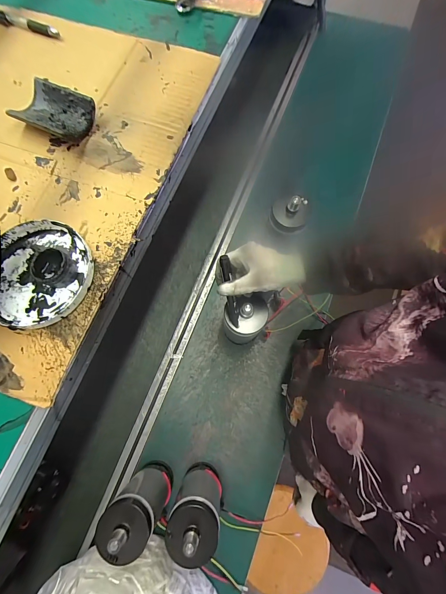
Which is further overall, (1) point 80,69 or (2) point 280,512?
(2) point 280,512

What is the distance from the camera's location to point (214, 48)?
42.1cm

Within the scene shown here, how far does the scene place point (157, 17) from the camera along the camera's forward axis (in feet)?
1.511

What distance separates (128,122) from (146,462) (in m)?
0.644

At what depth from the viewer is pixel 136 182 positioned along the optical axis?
339 millimetres

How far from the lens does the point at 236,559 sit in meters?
0.553

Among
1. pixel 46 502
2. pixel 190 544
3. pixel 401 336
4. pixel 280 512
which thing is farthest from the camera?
pixel 280 512

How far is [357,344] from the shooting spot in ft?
1.096

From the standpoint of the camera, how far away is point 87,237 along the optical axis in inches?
12.44

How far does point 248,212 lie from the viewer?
808 millimetres

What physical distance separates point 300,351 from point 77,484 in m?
0.561

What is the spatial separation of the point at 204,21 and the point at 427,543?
2.262 feet

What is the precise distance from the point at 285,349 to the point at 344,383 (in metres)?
0.391

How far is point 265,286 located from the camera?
1.310 ft

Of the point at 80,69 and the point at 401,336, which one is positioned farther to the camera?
the point at 80,69

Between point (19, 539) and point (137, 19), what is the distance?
0.977 m

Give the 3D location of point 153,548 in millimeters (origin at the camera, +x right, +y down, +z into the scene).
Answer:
(-133, 479, 516)

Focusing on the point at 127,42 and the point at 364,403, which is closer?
the point at 364,403

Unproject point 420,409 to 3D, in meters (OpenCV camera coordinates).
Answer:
(0.153, 0.088, 0.213)

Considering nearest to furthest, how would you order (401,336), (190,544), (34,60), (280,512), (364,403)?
(364,403) → (401,336) → (190,544) → (34,60) → (280,512)

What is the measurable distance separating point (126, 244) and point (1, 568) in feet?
2.207

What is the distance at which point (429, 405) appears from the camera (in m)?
0.211

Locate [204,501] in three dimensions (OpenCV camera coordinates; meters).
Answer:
(-0.029, 0.324, 0.431)
